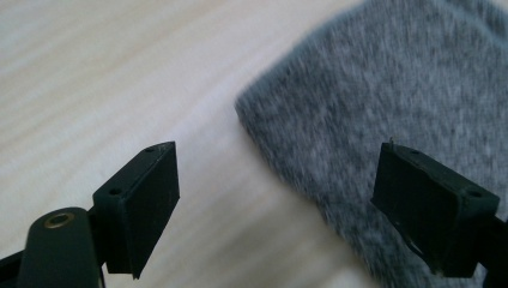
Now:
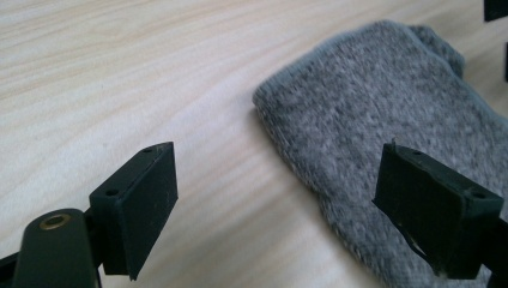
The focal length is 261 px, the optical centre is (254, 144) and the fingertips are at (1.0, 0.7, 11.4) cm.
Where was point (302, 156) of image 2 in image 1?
[289, 166]
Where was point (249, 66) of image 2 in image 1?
[237, 71]
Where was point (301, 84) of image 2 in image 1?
[279, 89]
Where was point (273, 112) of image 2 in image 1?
[253, 124]
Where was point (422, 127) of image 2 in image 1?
[442, 114]
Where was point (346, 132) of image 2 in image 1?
[342, 133]
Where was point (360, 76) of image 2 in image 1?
[357, 64]
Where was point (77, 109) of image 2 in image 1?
[77, 142]
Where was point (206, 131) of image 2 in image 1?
[195, 149]
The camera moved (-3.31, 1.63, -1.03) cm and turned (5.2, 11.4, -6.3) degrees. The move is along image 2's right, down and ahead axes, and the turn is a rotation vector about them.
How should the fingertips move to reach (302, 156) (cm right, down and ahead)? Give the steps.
In image 1: (289, 166)
Lens distortion: small
Without the rotation = (289, 166) rotated by (-5.2, -11.4, 6.3) degrees = (233, 191)
Disparity in x = 233 - 302 = -69 px
Pixels from centre = 233 - 254 = -21 px
Depth = (focal length * move right - pixels from centre * move ahead) / disparity = (261 * (-3.31) - (-21) * (-1.03)) / (-69) = (-863.91 - 21.63) / (-69) = -885.54 / (-69) = 12.8 cm
Right of the camera = (x - centre x) * depth / focal length = (302 - 254) * 12.8 / 261 = 2.4 cm
Down from the camera = (y - centre y) * depth / focal length = (156 - 144) * 12.8 / 261 = 0.6 cm
Offset = (right, down, depth) - fingertips = (2.4, 0.6, 12.8) - (1.0, 0.7, 11.4) = (1.4, -0.1, 1.4) cm
Is that point where the fingertips would close? maybe
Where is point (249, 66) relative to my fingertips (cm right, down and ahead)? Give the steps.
In image 1: (237, 71)
Lens distortion: small
Without the rotation = (237, 71) rotated by (-5.2, -11.4, 6.3) degrees = (192, 90)
Disparity in x = 192 - 249 = -57 px
Pixels from centre = 192 - 254 = -62 px
Depth = (focal length * move right - pixels from centre * move ahead) / disparity = (261 * (-3.31) - (-62) * (-1.03)) / (-57) = (-863.91 - 63.86) / (-57) = -927.77 / (-57) = 16.3 cm
Right of the camera = (x - centre x) * depth / focal length = (249 - 254) * 16.3 / 261 = -0.3 cm
Down from the camera = (y - centre y) * depth / focal length = (66 - 144) * 16.3 / 261 = -4.9 cm
Offset = (right, down, depth) - fingertips = (-0.3, -4.9, 16.3) - (1.0, 0.7, 11.4) = (-1.3, -5.6, 4.9) cm
Is that point where the fingertips would close? no
